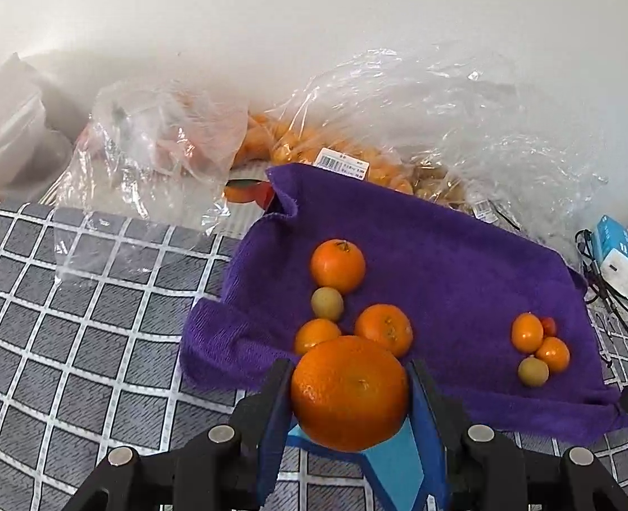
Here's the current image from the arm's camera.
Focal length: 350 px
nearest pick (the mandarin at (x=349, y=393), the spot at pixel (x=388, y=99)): mandarin at (x=349, y=393)
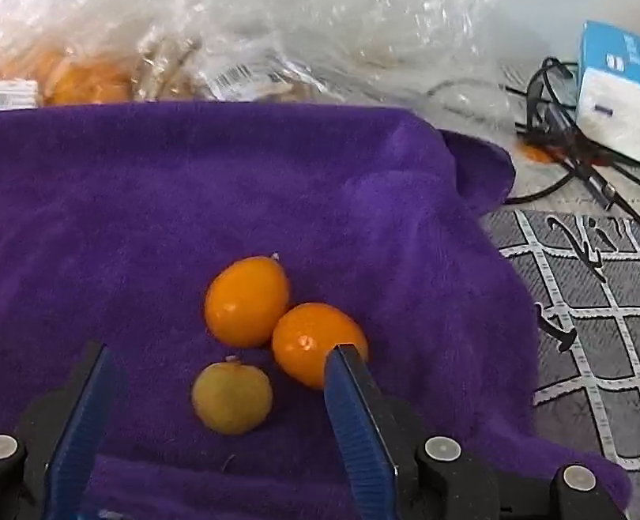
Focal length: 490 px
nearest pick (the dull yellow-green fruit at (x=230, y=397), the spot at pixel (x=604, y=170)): dull yellow-green fruit at (x=230, y=397)
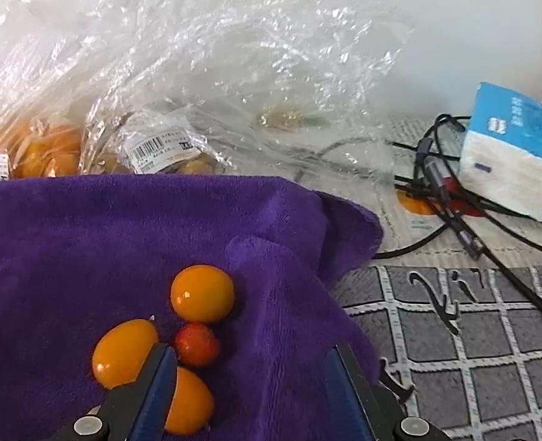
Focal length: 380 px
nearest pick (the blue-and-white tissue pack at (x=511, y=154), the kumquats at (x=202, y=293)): kumquats
